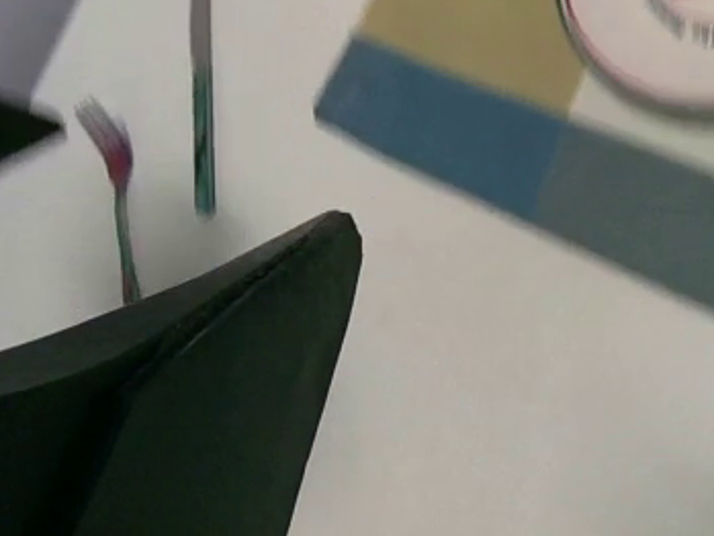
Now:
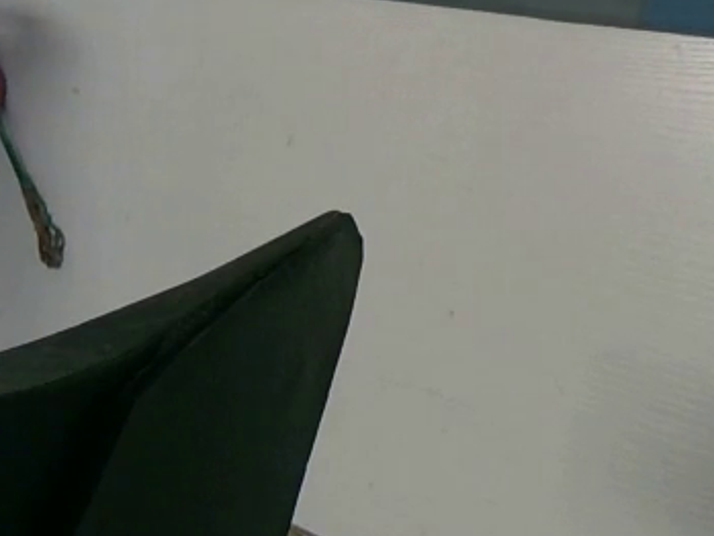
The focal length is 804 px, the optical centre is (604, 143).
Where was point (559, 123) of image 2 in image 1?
[656, 400]
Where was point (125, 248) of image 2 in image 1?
hidden
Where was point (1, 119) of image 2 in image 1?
[120, 202]
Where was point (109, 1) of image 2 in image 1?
[249, 129]
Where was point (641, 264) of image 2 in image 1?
out of view
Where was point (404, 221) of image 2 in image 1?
[484, 444]
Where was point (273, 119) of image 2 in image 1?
[379, 298]
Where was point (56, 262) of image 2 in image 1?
hidden
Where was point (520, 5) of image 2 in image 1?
[642, 271]
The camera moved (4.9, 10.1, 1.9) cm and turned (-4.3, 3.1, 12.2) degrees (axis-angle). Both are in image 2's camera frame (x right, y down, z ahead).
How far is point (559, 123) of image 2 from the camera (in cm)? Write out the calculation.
Match in image 1: (656, 400)
Lens distortion: small
Corrected for the turn = (656, 400) rotated by (4.3, -3.1, -12.2) degrees = (658, 323)
Disparity in y = 323 - 123 = 200 px
Pixels from centre = 323 - 143 = 180 px
Depth = (focal length · move down - pixels from centre · move ahead) / disparity = (804 · 10.1 - 180 · 1.9) / 200 = (8120.4 - 342) / 200 = 7778.4 / 200 = 38.9 cm
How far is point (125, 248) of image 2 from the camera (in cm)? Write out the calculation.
Match in image 1: hidden, so can't triangulate
Depth ≈ 50.7 cm
